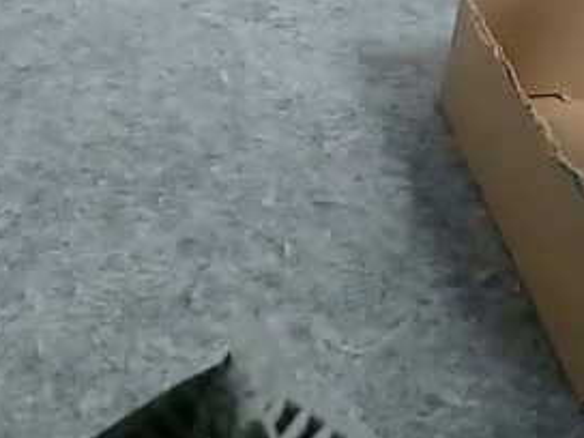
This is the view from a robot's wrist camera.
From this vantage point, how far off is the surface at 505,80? 30.6 centimetres
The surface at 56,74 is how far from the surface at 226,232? 10.4 centimetres
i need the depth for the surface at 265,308 28.4 centimetres
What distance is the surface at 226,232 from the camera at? 30.6 centimetres
